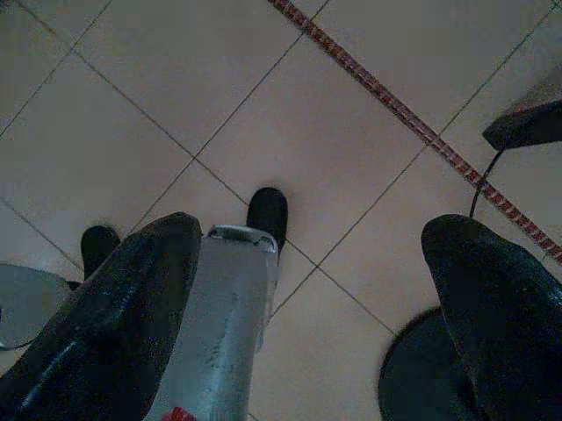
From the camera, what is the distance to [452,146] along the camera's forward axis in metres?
0.619

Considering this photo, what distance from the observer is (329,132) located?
638 millimetres

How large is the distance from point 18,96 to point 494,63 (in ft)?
2.799

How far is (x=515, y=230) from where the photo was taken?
24.64 inches

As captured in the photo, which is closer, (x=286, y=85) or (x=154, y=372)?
(x=154, y=372)

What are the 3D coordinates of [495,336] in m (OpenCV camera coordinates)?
(0.043, 0.025, 0.069)

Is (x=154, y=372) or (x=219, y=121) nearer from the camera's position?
(x=154, y=372)

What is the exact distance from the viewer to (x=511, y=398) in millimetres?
66

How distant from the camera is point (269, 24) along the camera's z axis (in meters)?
0.628

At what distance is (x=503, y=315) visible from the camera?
67 millimetres

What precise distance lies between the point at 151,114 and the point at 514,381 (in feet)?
2.203

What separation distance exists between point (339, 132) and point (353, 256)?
9.05 inches

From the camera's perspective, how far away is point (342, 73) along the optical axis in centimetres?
62.0

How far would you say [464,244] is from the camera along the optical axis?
0.082 metres

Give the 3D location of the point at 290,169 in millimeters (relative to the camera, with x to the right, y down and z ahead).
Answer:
(20, -70, 644)

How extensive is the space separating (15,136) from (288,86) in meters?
0.509

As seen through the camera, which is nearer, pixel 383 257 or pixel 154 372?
pixel 154 372

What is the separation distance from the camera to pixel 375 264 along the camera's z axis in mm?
662

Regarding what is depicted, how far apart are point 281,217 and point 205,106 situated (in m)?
0.244

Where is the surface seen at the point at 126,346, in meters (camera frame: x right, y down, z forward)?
(-0.027, 0.024, 0.061)

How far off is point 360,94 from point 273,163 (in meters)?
0.198
